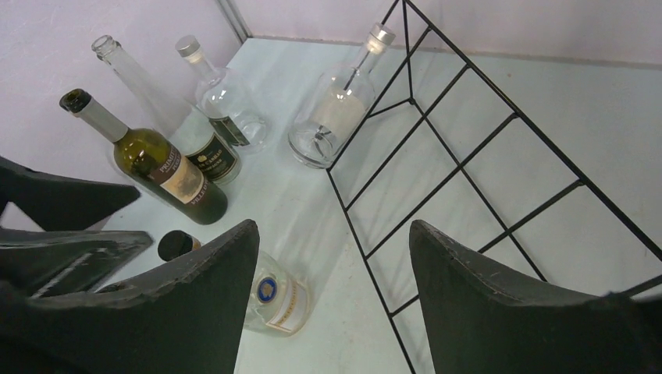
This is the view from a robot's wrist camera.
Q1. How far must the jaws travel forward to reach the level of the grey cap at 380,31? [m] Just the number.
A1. 0.355

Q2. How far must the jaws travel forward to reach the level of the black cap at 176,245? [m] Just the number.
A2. 0.062

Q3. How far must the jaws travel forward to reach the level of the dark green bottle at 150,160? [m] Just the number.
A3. 0.238

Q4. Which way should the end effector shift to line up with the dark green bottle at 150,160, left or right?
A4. left

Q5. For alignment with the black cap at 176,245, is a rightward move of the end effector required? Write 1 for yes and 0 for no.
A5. 0

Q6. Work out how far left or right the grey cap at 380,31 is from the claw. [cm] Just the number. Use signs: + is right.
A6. +6.2

